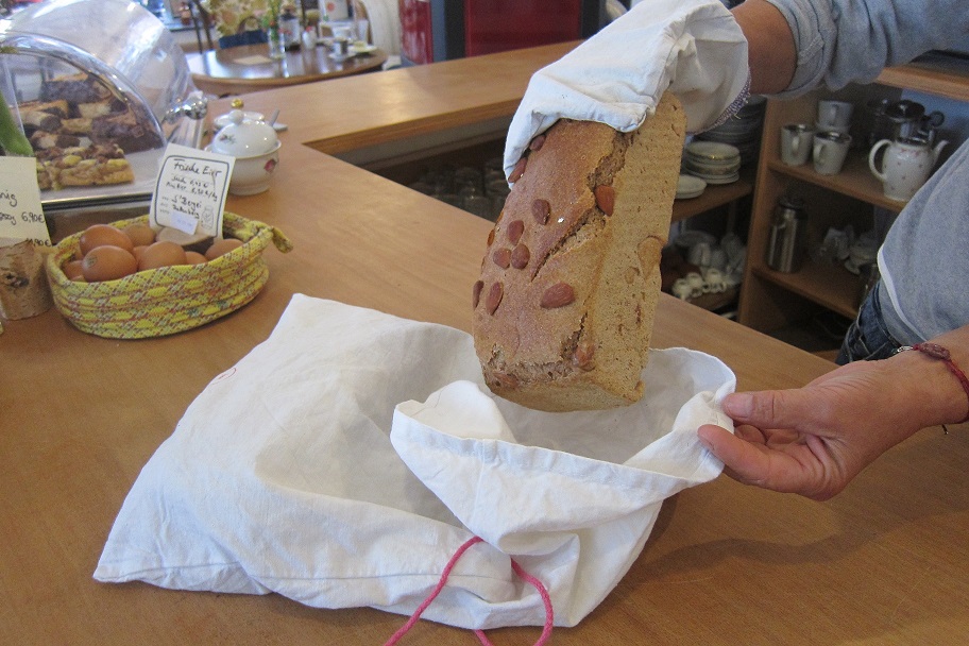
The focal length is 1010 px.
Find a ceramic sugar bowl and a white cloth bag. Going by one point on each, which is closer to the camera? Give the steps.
Ceramic sugar bowl: pixel (248, 153), depth ≈ 121.5 cm
White cloth bag: pixel (408, 476), depth ≈ 73.8 cm
Comparison: 73.8 < 121.5
Closer: white cloth bag
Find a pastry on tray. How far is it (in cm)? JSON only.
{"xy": [83, 167], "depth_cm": 117.0}
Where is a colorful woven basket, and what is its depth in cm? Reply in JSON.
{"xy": [165, 287], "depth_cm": 94.1}
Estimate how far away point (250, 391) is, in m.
0.765
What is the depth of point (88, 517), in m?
0.772
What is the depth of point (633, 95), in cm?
77.3
